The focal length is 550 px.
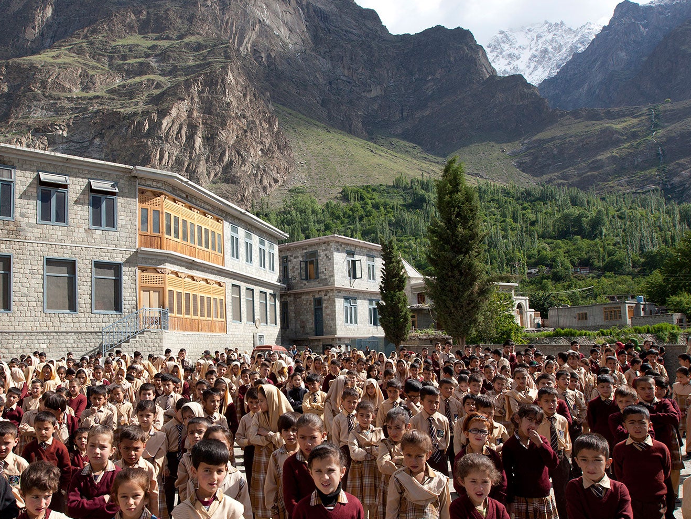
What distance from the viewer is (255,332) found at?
3114 cm

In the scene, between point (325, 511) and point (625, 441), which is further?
point (625, 441)

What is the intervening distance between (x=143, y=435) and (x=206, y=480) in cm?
124

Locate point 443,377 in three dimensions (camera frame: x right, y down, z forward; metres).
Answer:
(1.54, 1.89, 8.78)

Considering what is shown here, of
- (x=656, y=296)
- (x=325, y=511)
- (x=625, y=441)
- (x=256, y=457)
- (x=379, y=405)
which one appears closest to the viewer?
(x=325, y=511)

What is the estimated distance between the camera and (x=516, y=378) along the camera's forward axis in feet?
23.1

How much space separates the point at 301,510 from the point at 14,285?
19.2 m

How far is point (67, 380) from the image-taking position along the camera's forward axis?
29.7 feet

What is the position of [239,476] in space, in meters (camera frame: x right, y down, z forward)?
(-0.78, 1.60, 3.83)

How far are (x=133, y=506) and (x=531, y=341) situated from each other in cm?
3476

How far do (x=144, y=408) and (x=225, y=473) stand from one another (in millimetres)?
1967

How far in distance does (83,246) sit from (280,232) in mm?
16136

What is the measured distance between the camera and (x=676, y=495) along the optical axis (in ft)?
24.0

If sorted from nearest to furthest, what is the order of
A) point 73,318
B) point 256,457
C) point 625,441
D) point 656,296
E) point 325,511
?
point 325,511, point 625,441, point 256,457, point 73,318, point 656,296

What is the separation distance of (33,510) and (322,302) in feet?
114

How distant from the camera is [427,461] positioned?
4281 mm

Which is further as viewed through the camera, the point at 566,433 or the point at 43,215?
the point at 43,215

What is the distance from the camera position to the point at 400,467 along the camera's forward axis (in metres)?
4.57

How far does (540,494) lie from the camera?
4.81 meters

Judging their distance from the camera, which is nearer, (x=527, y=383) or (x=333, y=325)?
(x=527, y=383)

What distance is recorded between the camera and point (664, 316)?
55136 mm

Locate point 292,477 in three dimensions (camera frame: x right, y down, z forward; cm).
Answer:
(-43, 177, 427)

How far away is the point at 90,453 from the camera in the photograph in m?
3.84
